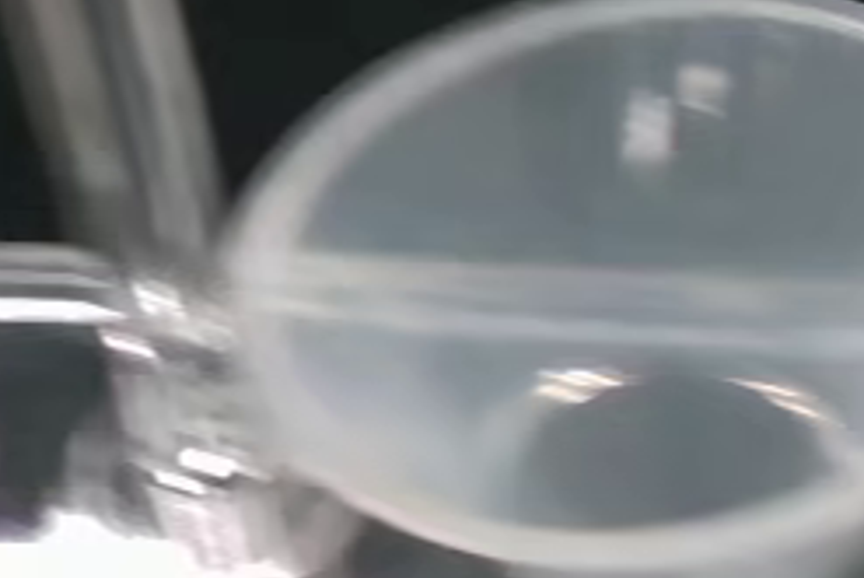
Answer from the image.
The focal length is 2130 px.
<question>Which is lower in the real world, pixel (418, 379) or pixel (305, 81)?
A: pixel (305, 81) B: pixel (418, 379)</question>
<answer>A</answer>
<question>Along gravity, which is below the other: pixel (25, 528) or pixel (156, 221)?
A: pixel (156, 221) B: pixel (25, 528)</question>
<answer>B</answer>
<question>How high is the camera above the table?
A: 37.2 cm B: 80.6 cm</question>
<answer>A</answer>
